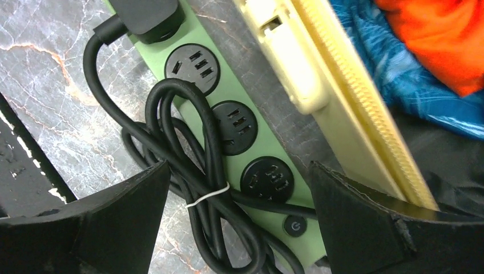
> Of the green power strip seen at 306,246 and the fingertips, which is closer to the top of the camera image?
The fingertips.
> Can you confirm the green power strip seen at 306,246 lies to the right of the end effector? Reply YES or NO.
YES.
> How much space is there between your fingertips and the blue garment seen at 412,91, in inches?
4.6
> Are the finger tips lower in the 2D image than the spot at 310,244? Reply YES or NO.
NO.
